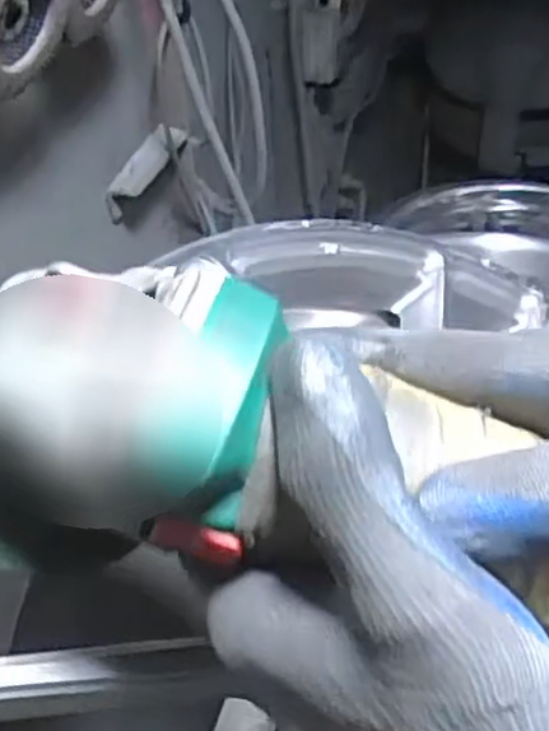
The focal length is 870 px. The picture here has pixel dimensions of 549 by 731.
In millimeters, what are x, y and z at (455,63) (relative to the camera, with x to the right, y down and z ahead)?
(372, -626, 1839)

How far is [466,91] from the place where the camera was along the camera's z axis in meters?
1.885

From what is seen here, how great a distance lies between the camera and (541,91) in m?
1.900

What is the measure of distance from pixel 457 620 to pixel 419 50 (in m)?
1.755

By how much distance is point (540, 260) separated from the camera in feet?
3.702

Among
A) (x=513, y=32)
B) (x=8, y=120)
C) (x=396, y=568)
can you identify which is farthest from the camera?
(x=513, y=32)

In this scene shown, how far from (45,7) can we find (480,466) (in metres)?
0.393

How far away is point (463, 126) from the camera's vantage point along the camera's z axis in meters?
1.947

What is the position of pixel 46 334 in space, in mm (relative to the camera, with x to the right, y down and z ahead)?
(-66, -9, 248)

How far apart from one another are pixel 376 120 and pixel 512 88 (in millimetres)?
296

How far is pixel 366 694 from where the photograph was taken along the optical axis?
210 mm

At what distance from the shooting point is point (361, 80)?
5.190 ft

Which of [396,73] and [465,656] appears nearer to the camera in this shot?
[465,656]

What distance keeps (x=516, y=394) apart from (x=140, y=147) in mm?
579

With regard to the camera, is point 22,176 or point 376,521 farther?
point 22,176

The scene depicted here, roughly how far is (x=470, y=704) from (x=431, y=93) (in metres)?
1.823

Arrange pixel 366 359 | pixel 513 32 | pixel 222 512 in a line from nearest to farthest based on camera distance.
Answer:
pixel 222 512 < pixel 366 359 < pixel 513 32

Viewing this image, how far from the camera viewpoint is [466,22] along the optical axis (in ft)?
5.770

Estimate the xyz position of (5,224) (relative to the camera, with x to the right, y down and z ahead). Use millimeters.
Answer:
(-201, -105, 640)

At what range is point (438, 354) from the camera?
25.5 centimetres

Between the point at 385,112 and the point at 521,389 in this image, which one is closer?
the point at 521,389

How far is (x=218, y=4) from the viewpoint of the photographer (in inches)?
29.17

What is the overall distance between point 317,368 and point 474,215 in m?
1.423
